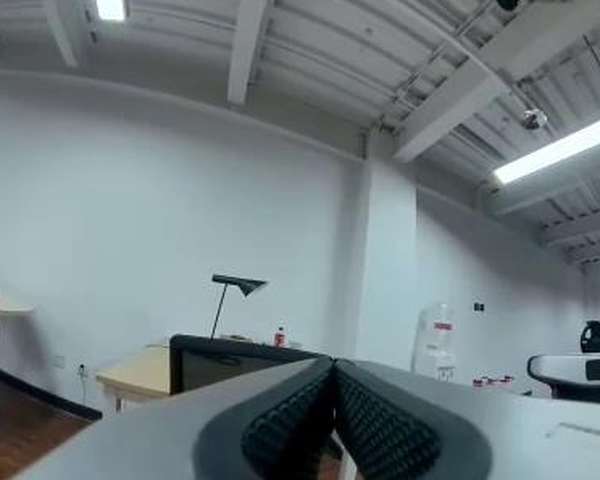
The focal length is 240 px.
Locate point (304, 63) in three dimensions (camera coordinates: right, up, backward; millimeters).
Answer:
(2, 1526, -1822)

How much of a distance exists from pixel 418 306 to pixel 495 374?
1831mm

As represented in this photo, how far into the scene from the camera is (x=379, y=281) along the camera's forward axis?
189.5 centimetres

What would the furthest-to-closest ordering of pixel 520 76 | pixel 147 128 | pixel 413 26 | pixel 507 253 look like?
pixel 507 253 → pixel 147 128 → pixel 413 26 → pixel 520 76

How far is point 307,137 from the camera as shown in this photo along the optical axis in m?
2.180

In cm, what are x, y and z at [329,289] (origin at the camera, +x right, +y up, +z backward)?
(25.2, -42.4, -203.8)

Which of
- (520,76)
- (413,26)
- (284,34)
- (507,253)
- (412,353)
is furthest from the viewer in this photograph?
(507,253)

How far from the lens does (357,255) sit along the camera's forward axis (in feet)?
6.693

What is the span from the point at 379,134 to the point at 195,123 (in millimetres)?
1786

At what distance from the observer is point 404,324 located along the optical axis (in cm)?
188.3

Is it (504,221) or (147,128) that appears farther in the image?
(504,221)

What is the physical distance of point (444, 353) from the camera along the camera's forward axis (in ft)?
6.209

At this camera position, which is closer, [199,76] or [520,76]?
[520,76]

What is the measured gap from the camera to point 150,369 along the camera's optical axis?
0.856 meters

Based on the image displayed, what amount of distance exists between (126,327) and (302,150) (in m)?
2.077

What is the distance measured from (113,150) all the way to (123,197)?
17.42 inches

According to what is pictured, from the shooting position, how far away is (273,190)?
2068 mm

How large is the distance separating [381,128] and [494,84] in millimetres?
1248

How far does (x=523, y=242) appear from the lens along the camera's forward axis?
10.230 ft

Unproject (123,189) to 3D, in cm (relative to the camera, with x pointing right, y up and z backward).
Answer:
(-139.9, 39.3, -170.5)

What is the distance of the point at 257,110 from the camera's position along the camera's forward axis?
2.074 m

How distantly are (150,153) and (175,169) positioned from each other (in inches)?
10.38

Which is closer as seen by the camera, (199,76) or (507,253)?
(199,76)
